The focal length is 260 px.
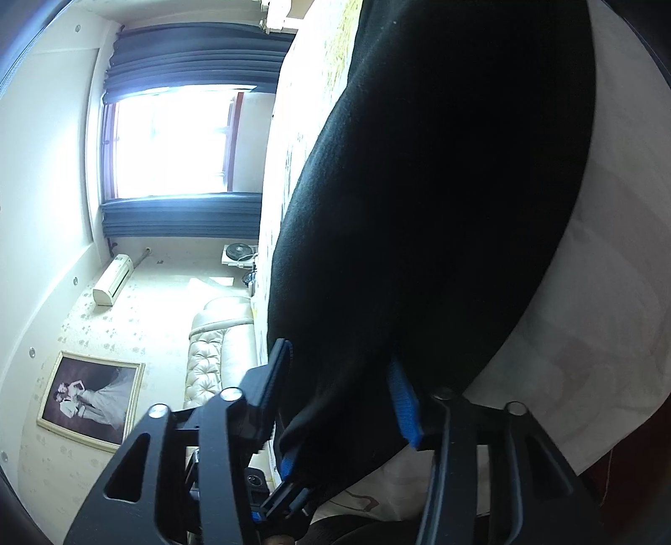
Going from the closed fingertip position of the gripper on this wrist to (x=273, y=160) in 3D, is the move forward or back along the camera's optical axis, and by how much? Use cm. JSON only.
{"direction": "forward", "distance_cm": 68.1}

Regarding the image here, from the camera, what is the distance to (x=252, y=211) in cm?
310.3

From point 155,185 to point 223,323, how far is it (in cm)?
241.2

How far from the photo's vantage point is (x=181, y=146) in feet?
8.46

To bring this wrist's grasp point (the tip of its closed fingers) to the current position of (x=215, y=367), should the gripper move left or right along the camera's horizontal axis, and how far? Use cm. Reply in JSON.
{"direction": "left", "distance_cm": 86.6}

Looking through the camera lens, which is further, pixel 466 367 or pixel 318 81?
pixel 318 81

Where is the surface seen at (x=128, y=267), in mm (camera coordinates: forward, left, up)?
(2511, 2700, 168)

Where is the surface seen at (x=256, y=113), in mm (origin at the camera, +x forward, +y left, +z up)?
(2552, 995, 2052)

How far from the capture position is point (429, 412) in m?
0.07

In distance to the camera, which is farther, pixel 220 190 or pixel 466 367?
pixel 220 190

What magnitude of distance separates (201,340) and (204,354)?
15.6cm

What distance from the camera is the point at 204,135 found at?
2.61 metres

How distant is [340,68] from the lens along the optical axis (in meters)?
0.17

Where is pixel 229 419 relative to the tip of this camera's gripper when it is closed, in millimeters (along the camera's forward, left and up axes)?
(-66, 33, -5)

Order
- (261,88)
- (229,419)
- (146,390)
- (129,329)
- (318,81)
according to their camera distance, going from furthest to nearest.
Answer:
(261,88) → (129,329) → (146,390) → (318,81) → (229,419)

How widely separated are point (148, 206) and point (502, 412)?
12.097 ft

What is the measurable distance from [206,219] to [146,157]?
134.5 centimetres

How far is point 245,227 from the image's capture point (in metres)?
3.19

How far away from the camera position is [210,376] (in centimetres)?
154.6

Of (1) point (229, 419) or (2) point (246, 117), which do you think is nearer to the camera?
(1) point (229, 419)

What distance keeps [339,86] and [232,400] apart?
22.4 centimetres

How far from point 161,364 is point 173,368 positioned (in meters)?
0.13

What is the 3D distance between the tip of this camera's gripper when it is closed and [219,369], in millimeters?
1779

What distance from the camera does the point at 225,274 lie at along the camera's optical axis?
3.07 metres

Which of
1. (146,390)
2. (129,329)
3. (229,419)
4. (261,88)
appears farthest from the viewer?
(261,88)

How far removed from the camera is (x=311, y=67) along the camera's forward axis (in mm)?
282

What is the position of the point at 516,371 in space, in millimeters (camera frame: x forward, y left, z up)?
(70, -63, -32)
